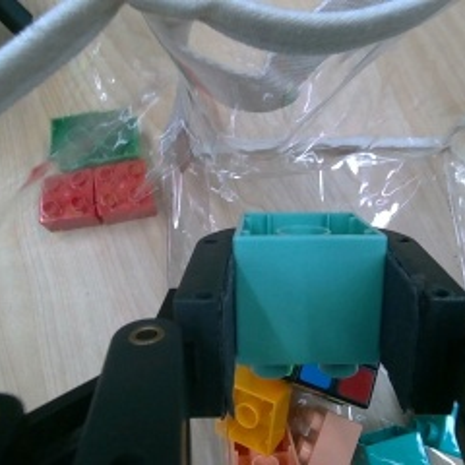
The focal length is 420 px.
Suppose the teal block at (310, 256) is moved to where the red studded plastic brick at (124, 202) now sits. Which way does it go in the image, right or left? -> left
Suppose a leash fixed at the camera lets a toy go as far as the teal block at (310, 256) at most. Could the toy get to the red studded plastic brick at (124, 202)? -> no
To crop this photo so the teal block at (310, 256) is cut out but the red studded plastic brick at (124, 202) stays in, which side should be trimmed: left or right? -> right
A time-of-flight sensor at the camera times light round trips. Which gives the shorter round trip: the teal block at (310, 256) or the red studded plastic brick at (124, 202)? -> the teal block
